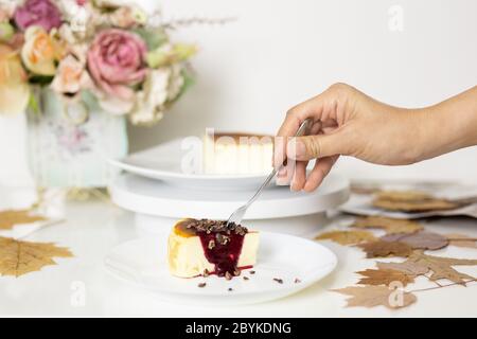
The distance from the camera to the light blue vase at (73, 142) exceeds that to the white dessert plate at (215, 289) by 39.0 centimeters.
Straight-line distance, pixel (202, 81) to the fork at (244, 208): 46.6 centimeters.
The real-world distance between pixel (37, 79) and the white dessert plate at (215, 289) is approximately 45.6 centimeters.
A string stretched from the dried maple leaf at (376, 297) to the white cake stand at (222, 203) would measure 23.0 centimeters.
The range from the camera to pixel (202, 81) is 147.4 centimeters.
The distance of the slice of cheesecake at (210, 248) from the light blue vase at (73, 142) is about 41.0 centimeters.
